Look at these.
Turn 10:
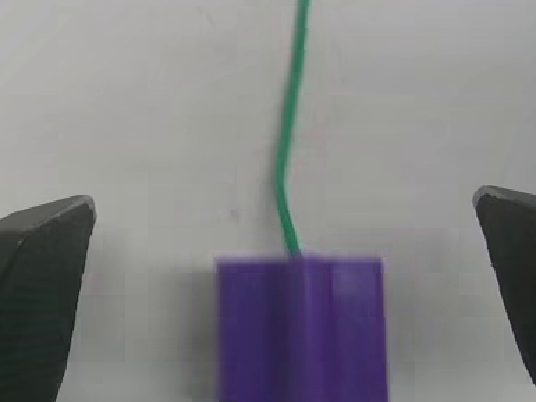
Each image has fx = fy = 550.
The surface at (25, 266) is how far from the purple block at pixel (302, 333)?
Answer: 44 mm
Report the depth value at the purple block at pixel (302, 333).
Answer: 91 mm
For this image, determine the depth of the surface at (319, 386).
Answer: 90 mm
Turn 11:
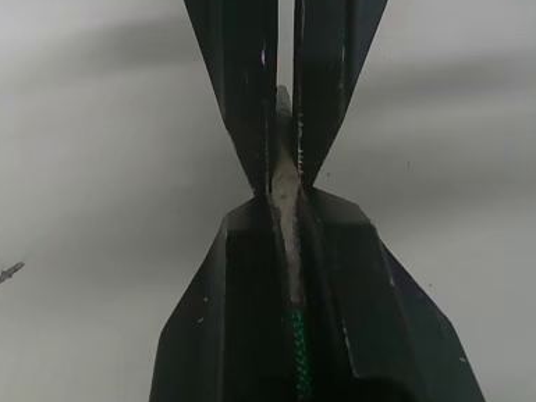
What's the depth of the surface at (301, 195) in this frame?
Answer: 91 mm
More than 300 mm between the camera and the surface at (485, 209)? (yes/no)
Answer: No
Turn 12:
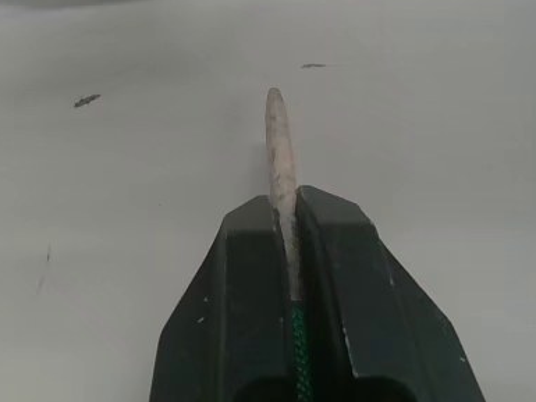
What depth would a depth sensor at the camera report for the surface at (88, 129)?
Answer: 140 mm
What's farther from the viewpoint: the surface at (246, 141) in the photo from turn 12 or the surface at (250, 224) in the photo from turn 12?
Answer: The surface at (246, 141) in the photo from turn 12
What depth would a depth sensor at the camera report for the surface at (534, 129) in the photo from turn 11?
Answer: 133 mm
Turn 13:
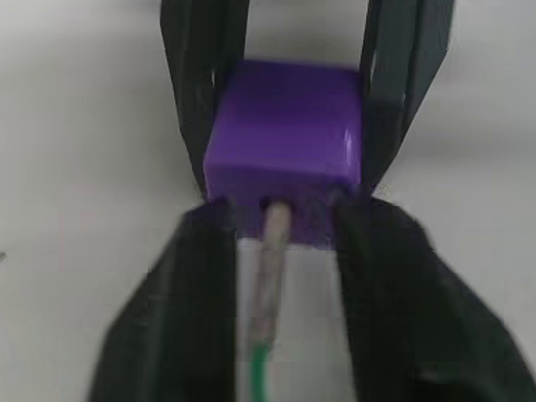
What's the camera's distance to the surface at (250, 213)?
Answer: 115 mm
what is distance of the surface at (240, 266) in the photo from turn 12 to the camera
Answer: 70 mm
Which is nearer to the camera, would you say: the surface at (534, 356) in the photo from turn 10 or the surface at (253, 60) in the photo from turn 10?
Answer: The surface at (534, 356) in the photo from turn 10
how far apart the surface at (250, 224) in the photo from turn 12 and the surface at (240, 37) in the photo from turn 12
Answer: 93 mm
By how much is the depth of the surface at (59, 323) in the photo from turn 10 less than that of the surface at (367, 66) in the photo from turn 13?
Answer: 27 mm
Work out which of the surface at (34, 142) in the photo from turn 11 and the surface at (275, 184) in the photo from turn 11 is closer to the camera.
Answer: The surface at (275, 184) in the photo from turn 11
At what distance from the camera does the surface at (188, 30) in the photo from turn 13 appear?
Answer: 109 mm
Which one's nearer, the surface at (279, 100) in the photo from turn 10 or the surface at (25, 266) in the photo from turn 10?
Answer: The surface at (25, 266) in the photo from turn 10
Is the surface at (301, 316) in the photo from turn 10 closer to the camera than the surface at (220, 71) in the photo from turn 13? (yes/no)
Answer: Yes
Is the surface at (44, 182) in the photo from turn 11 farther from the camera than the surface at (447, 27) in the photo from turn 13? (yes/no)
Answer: Yes
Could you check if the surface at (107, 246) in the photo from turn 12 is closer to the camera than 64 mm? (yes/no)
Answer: No
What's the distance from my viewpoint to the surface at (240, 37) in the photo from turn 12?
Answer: 156 mm
